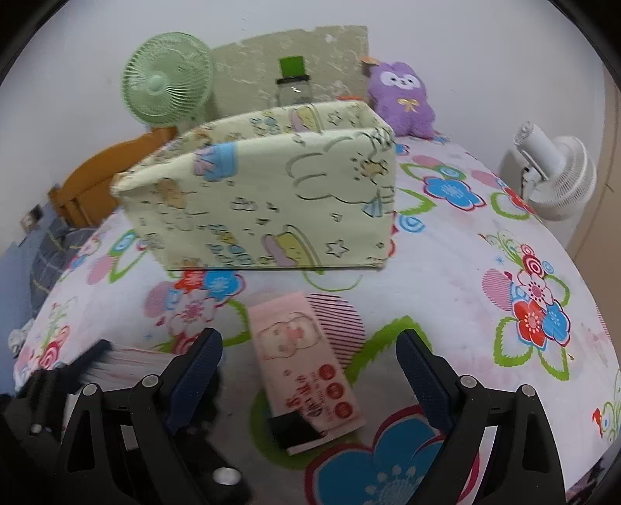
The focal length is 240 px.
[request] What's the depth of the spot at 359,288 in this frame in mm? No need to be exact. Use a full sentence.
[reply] In this image, the depth of the spot at 359,288 is roughly 159 mm.
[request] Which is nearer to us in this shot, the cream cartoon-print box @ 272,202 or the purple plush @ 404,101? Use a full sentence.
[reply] Of the purple plush @ 404,101 and the cream cartoon-print box @ 272,202, the one nearer the lens is the cream cartoon-print box.
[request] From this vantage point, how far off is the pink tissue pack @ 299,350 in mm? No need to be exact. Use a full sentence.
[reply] The pink tissue pack @ 299,350 appears at a camera distance of 122 mm.
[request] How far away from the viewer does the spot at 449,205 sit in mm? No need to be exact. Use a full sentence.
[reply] The distance between the lens and the spot at 449,205 is 218 mm.
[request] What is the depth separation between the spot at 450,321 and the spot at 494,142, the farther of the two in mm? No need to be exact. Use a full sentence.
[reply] Subtracting the depth of the spot at 450,321 from that of the spot at 494,142 gives 362 mm.
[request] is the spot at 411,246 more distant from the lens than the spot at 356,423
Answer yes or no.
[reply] Yes.
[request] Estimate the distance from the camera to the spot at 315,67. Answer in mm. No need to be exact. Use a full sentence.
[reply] The spot at 315,67 appears at a camera distance of 441 mm.
